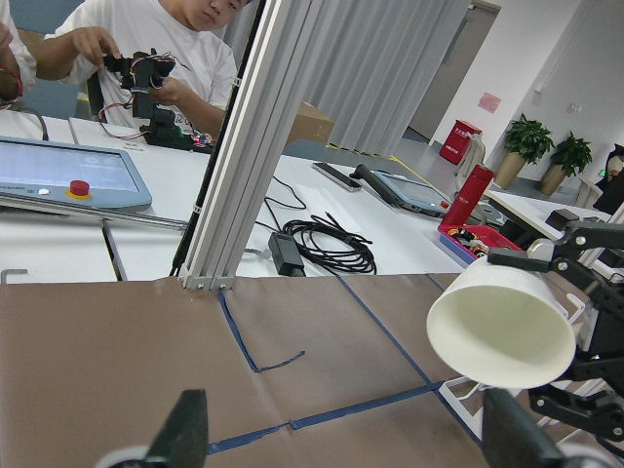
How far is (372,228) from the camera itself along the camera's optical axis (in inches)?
47.50

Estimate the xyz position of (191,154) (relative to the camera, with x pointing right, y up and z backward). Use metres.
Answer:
(-0.312, 0.207, -1.151)

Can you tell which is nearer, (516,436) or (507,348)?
(516,436)

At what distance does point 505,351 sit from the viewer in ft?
1.172

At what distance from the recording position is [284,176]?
127.6 centimetres

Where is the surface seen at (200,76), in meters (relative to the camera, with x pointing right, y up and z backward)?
(-0.381, 0.533, -1.511)

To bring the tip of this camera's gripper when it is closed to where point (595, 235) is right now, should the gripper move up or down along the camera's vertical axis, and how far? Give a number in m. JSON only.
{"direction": "up", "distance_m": 0.058}

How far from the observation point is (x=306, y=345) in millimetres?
584

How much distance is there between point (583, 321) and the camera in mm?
341

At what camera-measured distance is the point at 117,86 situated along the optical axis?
120.2 centimetres

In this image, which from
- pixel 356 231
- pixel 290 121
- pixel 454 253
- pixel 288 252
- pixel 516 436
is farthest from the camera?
pixel 454 253

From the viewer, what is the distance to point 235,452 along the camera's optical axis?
41.8 centimetres

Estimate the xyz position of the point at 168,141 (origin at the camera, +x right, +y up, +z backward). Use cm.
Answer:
(-36.7, 23.6, -113.7)

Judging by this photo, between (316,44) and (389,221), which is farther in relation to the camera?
(389,221)

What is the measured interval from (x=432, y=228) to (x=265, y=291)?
860mm

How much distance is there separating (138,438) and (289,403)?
0.526 ft

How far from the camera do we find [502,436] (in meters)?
0.131

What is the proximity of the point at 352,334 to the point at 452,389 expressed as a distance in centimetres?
15.5

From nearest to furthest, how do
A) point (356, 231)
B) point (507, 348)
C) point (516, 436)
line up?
point (516, 436), point (507, 348), point (356, 231)

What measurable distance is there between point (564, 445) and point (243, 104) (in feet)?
1.980

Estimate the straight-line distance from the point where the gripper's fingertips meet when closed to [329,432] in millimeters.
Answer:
355

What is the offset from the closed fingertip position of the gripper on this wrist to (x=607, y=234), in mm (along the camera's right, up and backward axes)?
(183, 58, -141)

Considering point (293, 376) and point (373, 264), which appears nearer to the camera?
point (293, 376)

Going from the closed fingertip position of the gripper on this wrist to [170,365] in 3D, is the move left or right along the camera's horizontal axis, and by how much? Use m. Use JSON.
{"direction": "left", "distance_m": 0.163}

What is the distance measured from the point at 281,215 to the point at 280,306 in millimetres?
448

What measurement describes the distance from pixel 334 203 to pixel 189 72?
68.8 centimetres

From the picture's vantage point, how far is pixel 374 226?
4.023 feet
